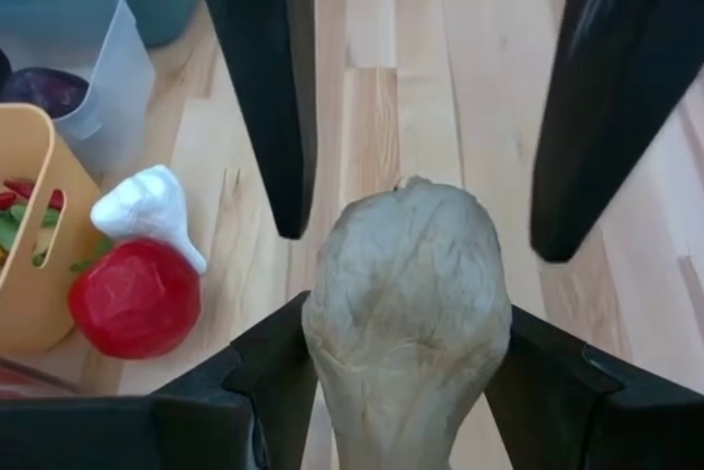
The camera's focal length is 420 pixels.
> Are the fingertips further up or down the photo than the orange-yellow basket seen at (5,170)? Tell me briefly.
The fingertips are further down in the photo.
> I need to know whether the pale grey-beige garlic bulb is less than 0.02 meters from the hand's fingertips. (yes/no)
No.
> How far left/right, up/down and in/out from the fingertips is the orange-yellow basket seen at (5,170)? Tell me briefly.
About 0.257 meters left, 0.001 meters up and 0.195 meters forward.
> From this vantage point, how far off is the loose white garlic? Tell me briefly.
Approximately 0.253 meters.
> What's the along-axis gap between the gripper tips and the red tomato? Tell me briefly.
I'd say 0.096 meters.
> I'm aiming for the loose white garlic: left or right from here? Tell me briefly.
Confirmed: left.
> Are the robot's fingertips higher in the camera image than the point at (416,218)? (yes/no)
No.
